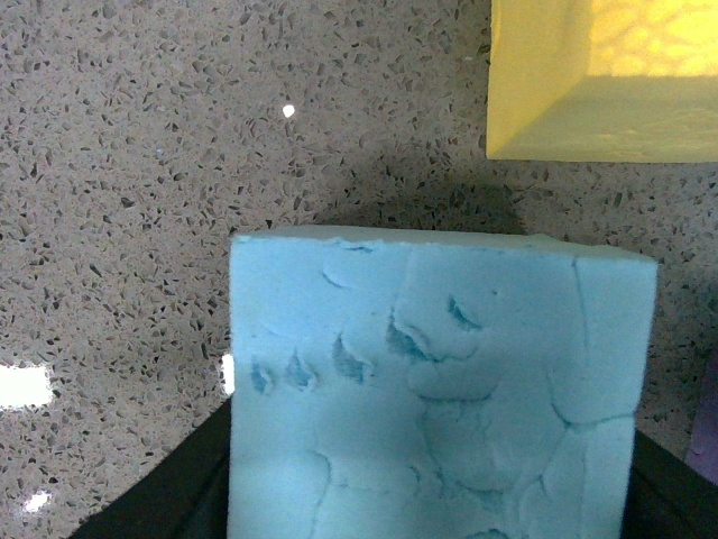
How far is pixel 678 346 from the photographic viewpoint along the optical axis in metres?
0.111

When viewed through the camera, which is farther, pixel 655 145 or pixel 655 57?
pixel 655 145

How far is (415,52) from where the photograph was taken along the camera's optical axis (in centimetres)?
11.0

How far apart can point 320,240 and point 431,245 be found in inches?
0.61

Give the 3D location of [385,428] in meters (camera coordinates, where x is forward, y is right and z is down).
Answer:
(0.064, 0.004, 0.022)

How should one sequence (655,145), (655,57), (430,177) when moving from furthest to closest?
1. (430,177)
2. (655,145)
3. (655,57)

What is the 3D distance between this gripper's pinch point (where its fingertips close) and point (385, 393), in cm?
3.7

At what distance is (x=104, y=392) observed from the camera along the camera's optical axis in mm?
124

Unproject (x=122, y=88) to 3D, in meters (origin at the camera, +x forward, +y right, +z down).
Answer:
(0.116, -0.062, -0.049)

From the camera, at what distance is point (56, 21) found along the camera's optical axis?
0.116 m

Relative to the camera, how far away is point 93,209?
0.391 ft

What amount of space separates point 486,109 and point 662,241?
55 millimetres

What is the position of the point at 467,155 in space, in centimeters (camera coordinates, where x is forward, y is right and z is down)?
(11.1, 2.7, -3.0)

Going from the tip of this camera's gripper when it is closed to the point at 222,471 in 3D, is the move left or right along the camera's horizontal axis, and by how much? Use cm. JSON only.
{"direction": "left", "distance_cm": 2.9}

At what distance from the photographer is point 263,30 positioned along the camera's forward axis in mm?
112

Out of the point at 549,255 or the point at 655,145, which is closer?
the point at 549,255

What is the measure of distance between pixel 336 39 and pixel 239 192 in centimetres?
4.5

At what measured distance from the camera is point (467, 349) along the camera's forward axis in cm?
6.2

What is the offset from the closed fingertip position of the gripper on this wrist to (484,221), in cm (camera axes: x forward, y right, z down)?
(1.2, 2.4, -3.6)

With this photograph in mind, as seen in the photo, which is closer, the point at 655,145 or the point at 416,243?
the point at 416,243

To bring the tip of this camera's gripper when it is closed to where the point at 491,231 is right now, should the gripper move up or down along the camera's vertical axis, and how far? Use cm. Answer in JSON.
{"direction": "up", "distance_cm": 3.3}

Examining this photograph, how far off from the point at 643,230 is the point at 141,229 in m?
0.129

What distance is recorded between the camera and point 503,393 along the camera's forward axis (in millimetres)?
63

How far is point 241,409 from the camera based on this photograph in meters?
0.065

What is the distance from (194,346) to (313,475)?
0.223 ft

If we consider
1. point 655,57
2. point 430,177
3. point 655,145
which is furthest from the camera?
point 430,177
